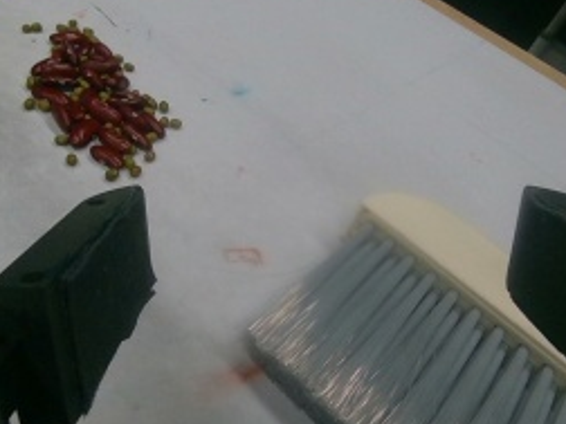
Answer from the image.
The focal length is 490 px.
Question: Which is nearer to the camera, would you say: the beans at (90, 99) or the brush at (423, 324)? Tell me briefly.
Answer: I'd say the brush.

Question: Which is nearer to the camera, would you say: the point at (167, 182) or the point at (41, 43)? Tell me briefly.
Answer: I'd say the point at (167, 182).

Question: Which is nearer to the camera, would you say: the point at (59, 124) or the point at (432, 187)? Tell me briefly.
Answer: I'd say the point at (59, 124).

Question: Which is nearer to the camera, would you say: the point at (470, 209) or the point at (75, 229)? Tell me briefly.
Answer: I'd say the point at (75, 229).

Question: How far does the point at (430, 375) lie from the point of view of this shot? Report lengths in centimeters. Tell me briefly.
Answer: It's about 15 centimetres away.

